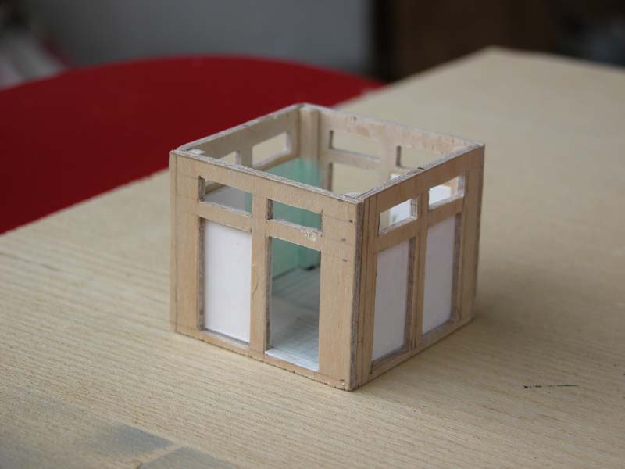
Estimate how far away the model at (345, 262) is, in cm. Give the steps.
Endpoints: (169, 243), (480, 241)
Physical size ≈ 6.6 cm
Size in the image = √((480 - 169)² + (243 - 241)²) = 311 px
Focal length ≈ 1810 px
Depth = focal length · physical size / size in the image = 1810 · 6.6 / 311 = 38.4 cm
